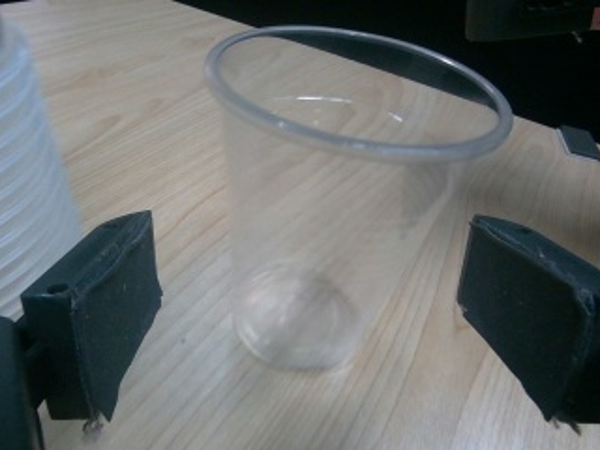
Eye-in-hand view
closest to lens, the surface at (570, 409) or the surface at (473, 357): surface at (570, 409)
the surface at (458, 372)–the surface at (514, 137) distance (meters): 0.220
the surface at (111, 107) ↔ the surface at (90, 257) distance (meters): 0.217
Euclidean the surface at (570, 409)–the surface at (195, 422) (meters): 0.096
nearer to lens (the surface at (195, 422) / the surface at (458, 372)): surface at (195, 422)
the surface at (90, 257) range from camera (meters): 0.072
